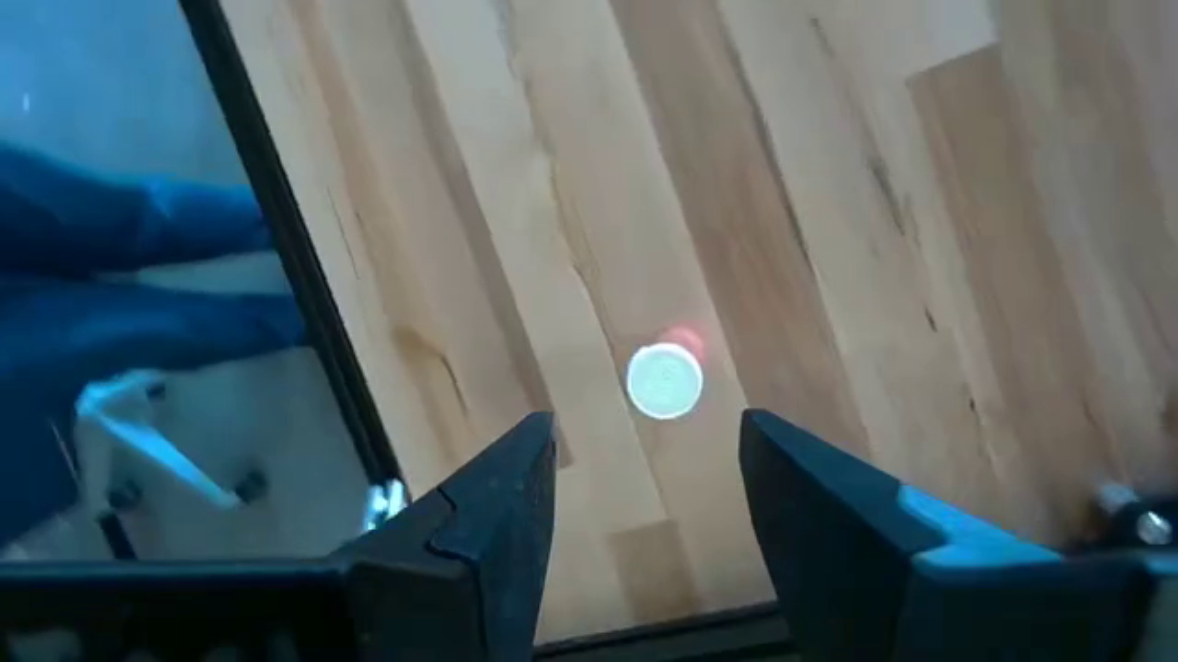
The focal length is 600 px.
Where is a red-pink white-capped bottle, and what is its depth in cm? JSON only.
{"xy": [663, 379], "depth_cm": 21.5}
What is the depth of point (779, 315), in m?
0.267
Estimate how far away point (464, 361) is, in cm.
30.5
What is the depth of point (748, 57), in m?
0.249
